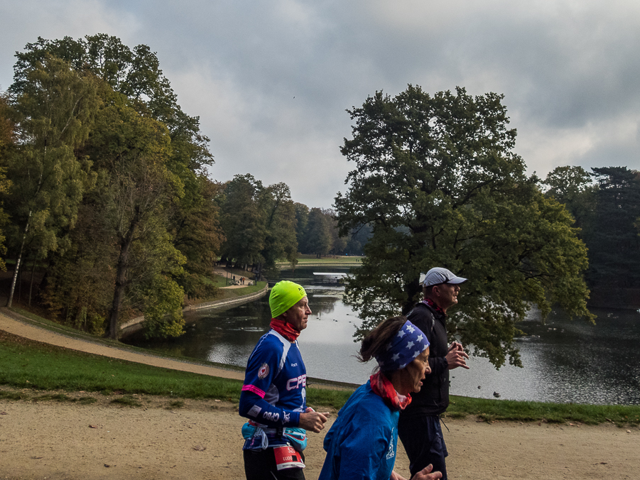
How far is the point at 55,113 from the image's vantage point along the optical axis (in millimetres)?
24840

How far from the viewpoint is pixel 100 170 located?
88.2ft

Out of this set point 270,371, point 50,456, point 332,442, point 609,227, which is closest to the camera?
point 332,442

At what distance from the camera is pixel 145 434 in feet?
22.8

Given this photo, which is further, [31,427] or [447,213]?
[447,213]

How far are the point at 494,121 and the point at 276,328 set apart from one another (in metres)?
19.8

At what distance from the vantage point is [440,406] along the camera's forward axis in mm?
3857

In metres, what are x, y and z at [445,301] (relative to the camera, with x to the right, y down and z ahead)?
(1.04, 0.51, 4.13)

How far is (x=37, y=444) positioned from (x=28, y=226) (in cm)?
2118

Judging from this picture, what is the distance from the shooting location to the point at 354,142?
71.8ft

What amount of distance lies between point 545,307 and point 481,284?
3794 millimetres

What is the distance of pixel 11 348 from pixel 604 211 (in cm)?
5843

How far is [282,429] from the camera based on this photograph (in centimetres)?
316

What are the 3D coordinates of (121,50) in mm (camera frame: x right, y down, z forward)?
(-12795, -12175, 31741)

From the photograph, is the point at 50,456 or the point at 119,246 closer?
the point at 50,456

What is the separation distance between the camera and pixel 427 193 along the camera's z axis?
20902 millimetres

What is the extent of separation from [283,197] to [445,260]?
5457cm

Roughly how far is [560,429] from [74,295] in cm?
2605

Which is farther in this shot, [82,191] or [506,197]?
[82,191]

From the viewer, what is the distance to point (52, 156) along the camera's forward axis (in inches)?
955

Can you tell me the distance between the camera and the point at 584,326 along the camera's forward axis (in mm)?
37725

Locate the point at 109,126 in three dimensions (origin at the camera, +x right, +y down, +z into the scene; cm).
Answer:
(-1175, -633, 2755)

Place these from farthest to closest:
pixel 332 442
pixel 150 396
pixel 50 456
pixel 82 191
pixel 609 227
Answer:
pixel 609 227 → pixel 82 191 → pixel 150 396 → pixel 50 456 → pixel 332 442
